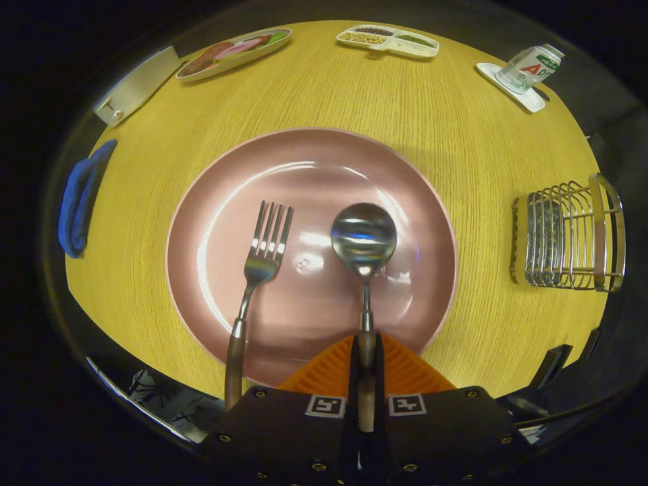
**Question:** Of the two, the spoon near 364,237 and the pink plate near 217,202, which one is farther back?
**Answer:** the pink plate

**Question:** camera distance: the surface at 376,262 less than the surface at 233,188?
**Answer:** yes

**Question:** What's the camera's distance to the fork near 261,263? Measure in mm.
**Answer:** roughly 148 millimeters

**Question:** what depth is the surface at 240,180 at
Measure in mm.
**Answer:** roughly 154 millimeters

